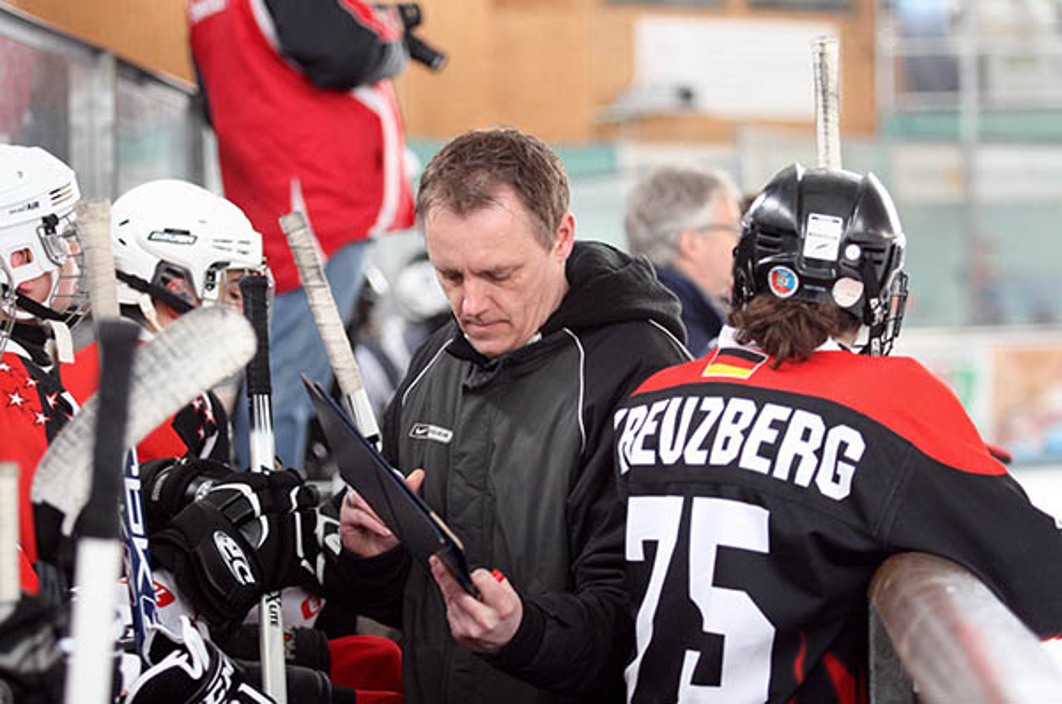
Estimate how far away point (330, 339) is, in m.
5.731
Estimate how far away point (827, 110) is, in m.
5.667
